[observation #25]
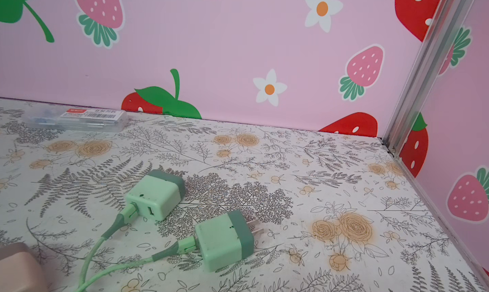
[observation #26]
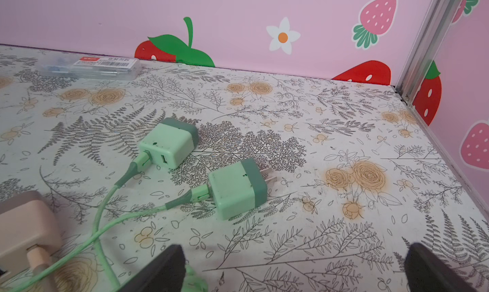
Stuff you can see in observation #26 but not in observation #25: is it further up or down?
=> Down.
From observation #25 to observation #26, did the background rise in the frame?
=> Yes.
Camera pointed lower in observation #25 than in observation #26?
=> No.
